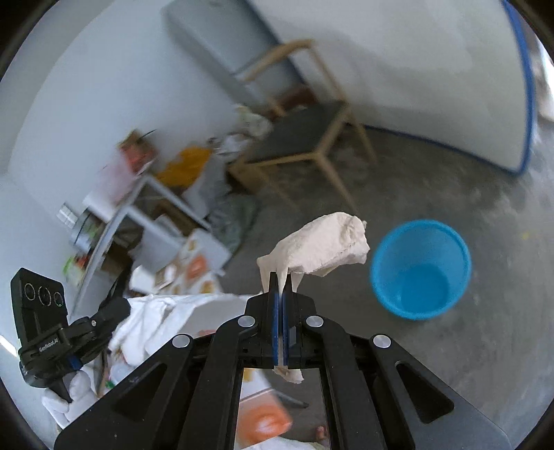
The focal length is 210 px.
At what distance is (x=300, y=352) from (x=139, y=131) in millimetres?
2253

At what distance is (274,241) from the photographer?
1.072 meters

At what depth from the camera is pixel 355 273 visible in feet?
2.369

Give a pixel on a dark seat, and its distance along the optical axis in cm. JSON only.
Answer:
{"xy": [304, 131], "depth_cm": 70.1}

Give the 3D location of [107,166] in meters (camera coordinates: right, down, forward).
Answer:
(-0.828, -0.289, 0.722)

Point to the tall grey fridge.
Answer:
(214,45)

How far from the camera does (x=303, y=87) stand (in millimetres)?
995

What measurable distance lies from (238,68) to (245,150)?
637 mm

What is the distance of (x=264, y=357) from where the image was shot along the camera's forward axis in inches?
2.53

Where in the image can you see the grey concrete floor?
[467, 194]

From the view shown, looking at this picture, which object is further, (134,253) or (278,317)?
(134,253)

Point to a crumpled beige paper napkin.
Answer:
(322,246)

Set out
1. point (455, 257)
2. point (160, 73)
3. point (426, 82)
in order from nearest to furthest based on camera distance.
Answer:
point (455, 257) < point (426, 82) < point (160, 73)

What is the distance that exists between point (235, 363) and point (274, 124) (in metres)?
1.025

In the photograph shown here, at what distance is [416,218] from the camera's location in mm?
680

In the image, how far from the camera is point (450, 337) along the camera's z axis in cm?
39.9

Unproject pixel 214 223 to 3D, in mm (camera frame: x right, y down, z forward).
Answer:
(-426, -26, 1293)

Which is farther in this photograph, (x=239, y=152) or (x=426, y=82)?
(x=239, y=152)

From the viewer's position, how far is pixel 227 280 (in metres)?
1.102

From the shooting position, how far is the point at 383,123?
1013 mm

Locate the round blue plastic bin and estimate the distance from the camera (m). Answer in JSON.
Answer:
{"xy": [420, 269], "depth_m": 0.537}

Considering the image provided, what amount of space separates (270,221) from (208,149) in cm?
103.6
